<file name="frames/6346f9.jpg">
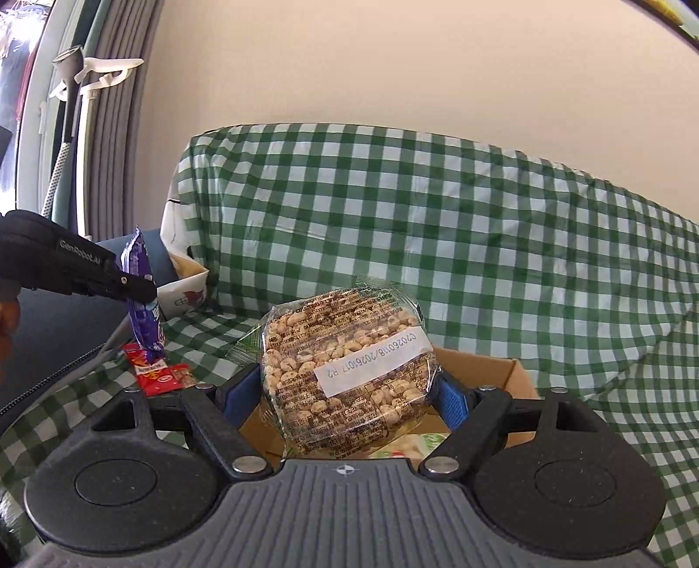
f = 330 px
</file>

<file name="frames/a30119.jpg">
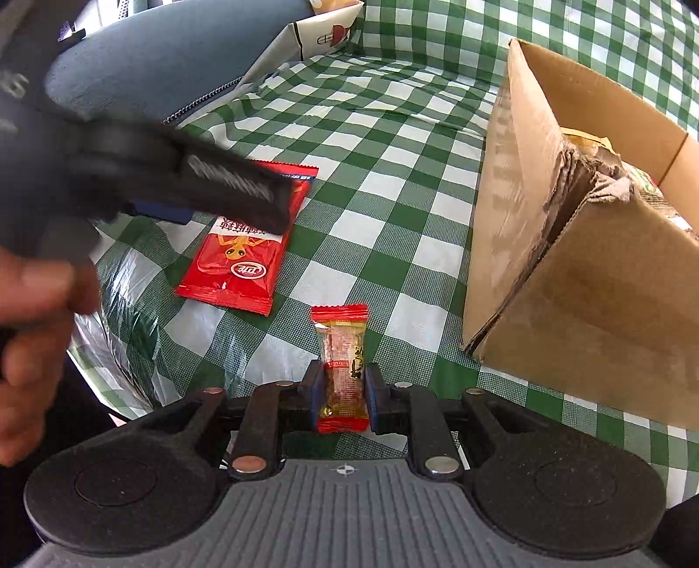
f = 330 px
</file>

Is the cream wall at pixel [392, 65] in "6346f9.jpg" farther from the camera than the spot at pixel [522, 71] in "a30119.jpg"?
yes
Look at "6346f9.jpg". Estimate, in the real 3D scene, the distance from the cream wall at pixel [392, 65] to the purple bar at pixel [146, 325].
79.0 cm
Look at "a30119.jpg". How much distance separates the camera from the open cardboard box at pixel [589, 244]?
8.8 cm
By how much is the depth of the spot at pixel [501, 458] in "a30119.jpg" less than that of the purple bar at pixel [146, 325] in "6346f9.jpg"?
17.3 cm
